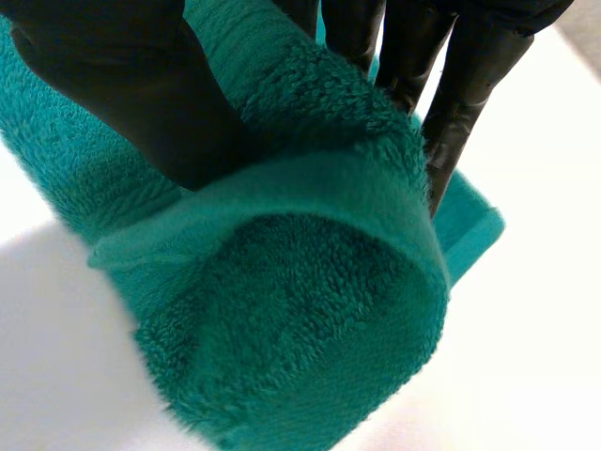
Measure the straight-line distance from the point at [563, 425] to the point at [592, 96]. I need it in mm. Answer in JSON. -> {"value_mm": 402}
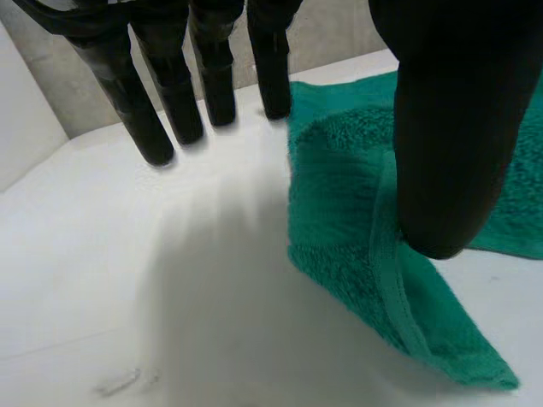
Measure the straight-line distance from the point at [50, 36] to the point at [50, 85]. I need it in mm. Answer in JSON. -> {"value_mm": 81}
